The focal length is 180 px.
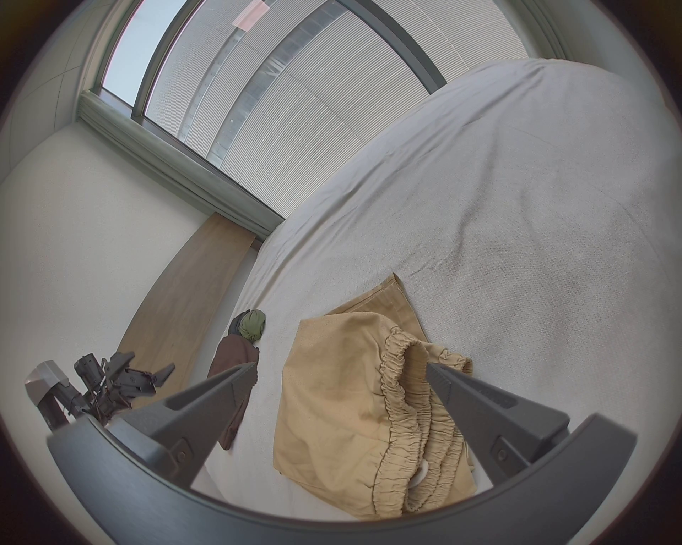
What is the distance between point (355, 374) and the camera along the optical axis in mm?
191

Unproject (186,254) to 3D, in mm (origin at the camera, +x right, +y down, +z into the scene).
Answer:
(-971, -112, 953)

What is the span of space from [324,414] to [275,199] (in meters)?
1.390

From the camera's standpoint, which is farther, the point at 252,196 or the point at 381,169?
the point at 252,196

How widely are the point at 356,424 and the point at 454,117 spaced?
2.255 ft

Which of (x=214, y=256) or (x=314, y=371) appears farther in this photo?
(x=214, y=256)

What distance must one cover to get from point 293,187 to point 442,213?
120.8 cm

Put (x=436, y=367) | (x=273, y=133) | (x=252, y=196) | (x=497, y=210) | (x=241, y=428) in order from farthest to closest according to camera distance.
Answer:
(x=252, y=196) → (x=273, y=133) → (x=241, y=428) → (x=497, y=210) → (x=436, y=367)

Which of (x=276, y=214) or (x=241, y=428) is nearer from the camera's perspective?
(x=241, y=428)

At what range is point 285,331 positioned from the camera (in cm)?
41.1

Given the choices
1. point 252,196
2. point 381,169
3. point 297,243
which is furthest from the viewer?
point 252,196

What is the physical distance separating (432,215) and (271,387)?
0.443 metres

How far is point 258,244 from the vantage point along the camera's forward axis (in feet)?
4.651

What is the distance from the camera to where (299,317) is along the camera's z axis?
1.295 ft

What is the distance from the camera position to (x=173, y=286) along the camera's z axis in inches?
32.22

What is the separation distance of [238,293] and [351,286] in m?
1.090

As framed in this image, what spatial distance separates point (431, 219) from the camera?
0.257 meters

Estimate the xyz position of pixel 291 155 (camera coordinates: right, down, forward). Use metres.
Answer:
(-0.324, -0.769, 1.063)

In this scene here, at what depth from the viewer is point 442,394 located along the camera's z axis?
2.80 inches

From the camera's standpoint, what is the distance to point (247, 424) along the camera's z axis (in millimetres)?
325

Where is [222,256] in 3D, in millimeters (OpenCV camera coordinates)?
(-811, -110, 1130)

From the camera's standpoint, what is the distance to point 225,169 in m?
1.114

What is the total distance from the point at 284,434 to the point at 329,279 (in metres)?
0.285
